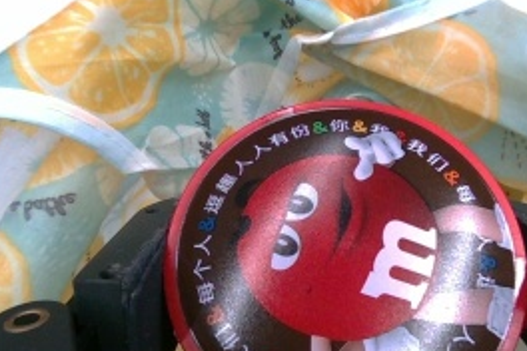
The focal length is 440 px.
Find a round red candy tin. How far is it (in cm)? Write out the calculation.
Location: (344, 278)
Edges: (166, 267), (524, 267)
Size in the image = 524 - 166 = 358 px
Actual size ≈ 5.9 cm
Depth = focal length × actual size / size in the image = 440 × 5.9 / 358 = 7.3 cm
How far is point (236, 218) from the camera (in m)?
0.07
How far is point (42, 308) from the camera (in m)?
0.07
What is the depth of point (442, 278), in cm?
7.0
